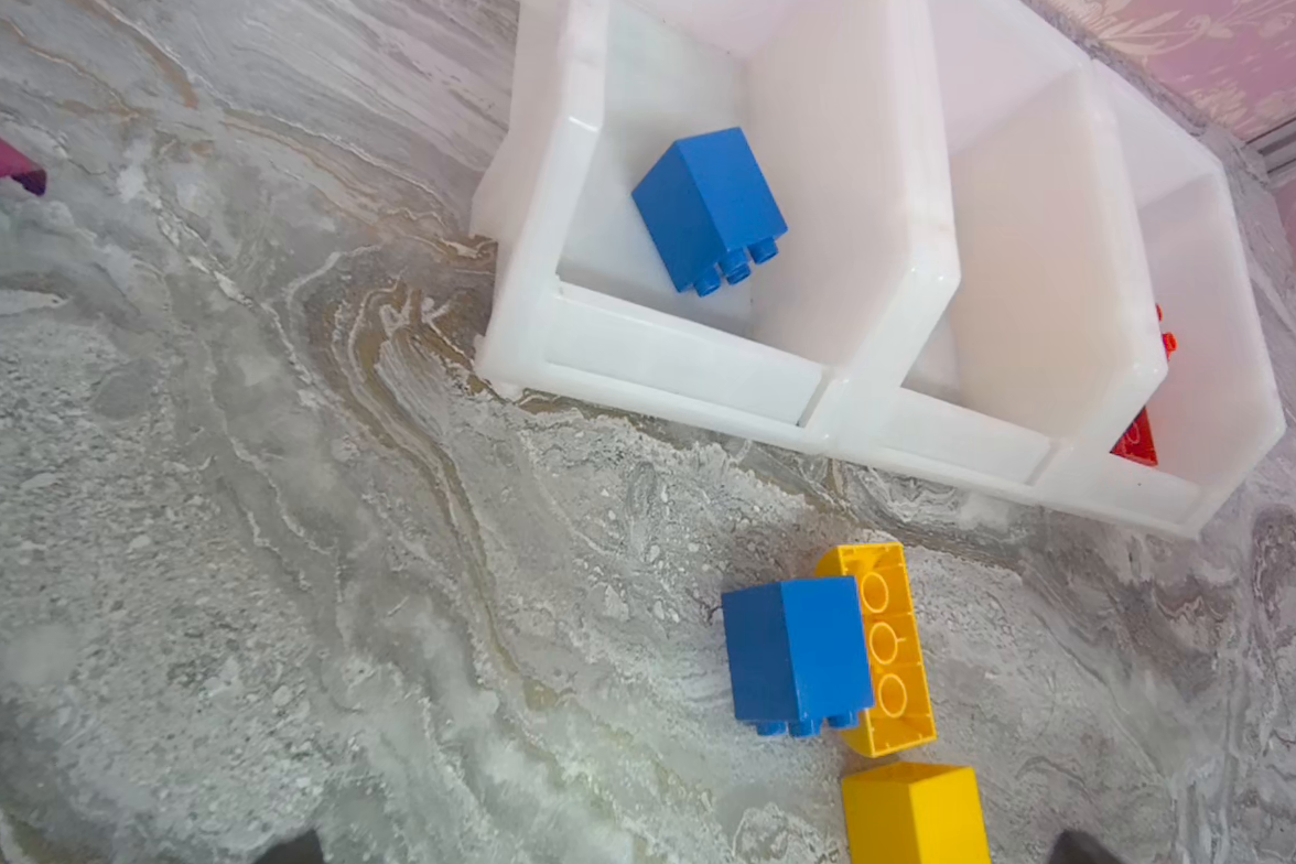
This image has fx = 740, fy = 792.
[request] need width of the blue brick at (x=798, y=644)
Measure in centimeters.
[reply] Around 4.3 centimeters
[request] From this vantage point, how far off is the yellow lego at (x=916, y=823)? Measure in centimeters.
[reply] Around 22.9 centimeters
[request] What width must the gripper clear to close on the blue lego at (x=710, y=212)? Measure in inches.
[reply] Around 1.7 inches
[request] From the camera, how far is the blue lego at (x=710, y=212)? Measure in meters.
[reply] Around 0.242 meters
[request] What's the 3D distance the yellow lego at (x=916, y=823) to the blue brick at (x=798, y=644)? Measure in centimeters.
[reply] Around 6.6 centimeters
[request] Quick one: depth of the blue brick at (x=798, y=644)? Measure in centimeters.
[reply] Around 22.1 centimeters
